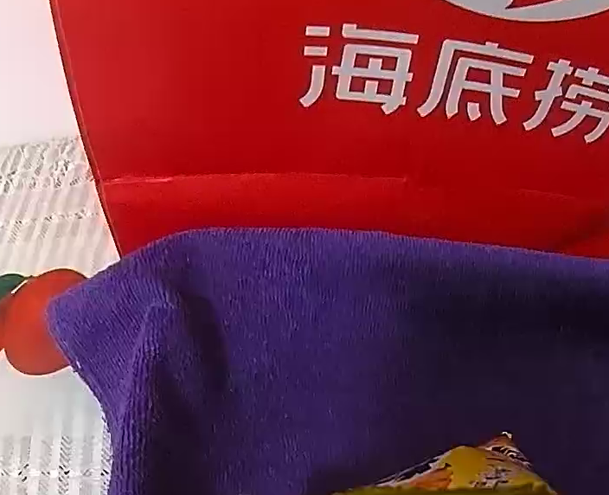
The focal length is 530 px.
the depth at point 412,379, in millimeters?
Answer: About 163 mm.
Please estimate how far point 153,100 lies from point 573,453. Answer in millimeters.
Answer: About 171 mm.
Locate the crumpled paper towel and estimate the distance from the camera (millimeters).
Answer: Not in this picture.
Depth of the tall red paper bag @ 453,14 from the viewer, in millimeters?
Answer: About 125 mm.
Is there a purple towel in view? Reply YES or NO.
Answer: YES.
